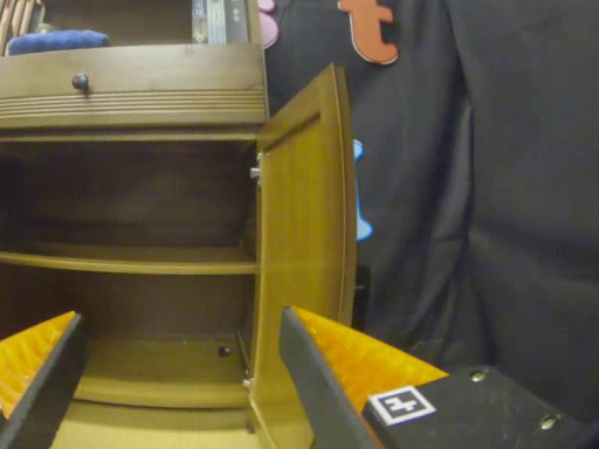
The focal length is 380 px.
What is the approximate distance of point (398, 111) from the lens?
107.7cm

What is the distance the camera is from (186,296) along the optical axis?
3.021 ft

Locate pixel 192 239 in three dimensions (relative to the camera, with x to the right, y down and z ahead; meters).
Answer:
(-0.259, 0.044, 0.896)

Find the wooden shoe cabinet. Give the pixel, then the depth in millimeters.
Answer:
(105,95), 479 millimeters

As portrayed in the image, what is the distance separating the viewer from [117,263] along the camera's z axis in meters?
0.531

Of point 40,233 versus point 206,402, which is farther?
point 40,233

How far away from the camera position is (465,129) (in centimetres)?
113.7

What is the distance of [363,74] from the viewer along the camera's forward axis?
1046 mm

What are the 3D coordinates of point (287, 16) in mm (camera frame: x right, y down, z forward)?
(5, -696, 978)

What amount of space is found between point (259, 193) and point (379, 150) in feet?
1.951

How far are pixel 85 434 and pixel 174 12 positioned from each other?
47.09 inches

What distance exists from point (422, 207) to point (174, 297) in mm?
759

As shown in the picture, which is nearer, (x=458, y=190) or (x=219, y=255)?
(x=219, y=255)

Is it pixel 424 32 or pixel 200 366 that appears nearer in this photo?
pixel 200 366

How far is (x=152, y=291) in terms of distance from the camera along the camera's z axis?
0.897 meters

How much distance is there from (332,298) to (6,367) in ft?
0.828

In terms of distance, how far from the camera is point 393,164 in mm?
1073

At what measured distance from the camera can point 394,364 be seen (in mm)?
118
